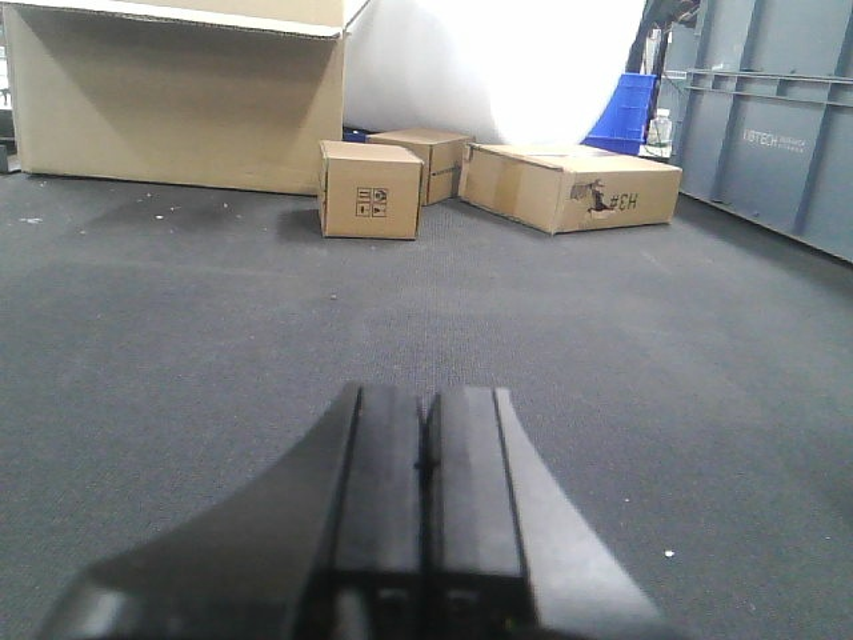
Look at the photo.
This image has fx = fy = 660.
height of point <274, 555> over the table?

0.166 m

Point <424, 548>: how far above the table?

0.161 m

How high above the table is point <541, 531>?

0.163 m

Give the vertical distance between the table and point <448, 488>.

0.162 m

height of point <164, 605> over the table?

0.168 m

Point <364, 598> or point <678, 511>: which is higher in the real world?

Point <364, 598>

